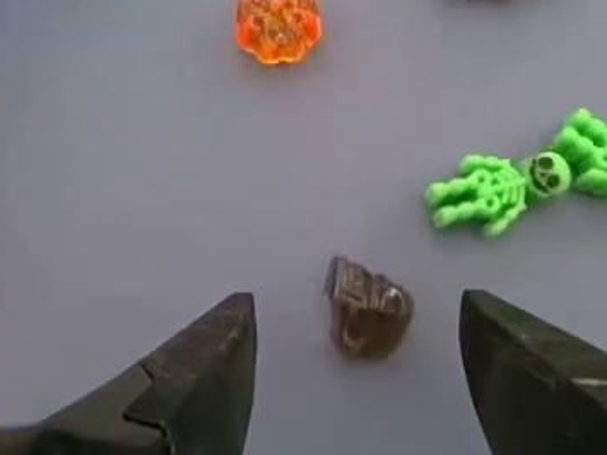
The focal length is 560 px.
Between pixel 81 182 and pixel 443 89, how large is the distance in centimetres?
9.8

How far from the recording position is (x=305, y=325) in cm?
13.4

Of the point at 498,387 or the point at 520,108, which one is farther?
the point at 520,108

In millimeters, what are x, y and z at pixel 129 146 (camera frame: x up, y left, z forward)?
(21, 46, 145)

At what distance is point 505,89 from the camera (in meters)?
0.149

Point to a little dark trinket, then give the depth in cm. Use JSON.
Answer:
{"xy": [366, 307], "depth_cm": 12.7}

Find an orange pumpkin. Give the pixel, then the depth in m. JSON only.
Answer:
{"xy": [276, 19], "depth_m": 0.144}

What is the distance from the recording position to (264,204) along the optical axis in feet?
0.464

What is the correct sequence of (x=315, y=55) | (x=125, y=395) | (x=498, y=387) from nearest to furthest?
1. (x=125, y=395)
2. (x=498, y=387)
3. (x=315, y=55)

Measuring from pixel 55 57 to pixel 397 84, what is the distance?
3.68 inches

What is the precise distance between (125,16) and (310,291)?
9.2 centimetres

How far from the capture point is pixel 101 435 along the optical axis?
57mm

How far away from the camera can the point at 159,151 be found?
145 mm

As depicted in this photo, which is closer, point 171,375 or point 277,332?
point 171,375

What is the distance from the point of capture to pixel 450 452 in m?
0.127

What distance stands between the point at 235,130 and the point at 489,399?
0.091 meters

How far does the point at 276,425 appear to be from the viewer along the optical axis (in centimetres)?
12.8

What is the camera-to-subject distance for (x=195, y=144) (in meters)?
0.145

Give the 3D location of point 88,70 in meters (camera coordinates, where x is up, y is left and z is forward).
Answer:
(0.042, 0.058, 0.151)
